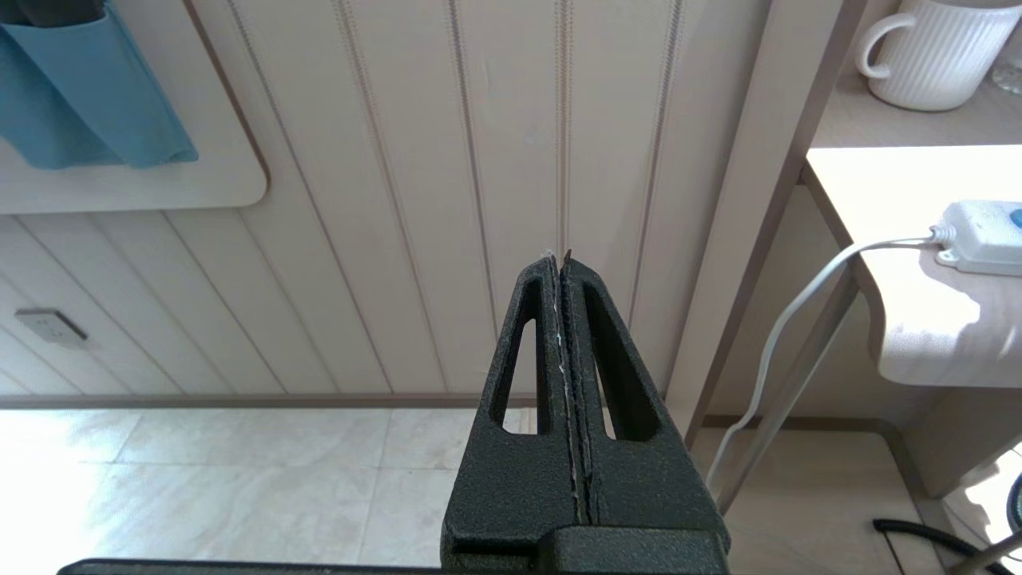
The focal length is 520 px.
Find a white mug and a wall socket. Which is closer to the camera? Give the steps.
White mug: at (948, 34), depth ≈ 42.5 cm
Wall socket: at (48, 322), depth ≈ 88.2 cm
Compare the depths: 42.5 < 88.2
Closer: white mug
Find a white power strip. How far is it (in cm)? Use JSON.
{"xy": [980, 222], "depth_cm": 33.3}
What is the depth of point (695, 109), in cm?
58.5
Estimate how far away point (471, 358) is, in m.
0.93
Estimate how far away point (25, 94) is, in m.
0.54
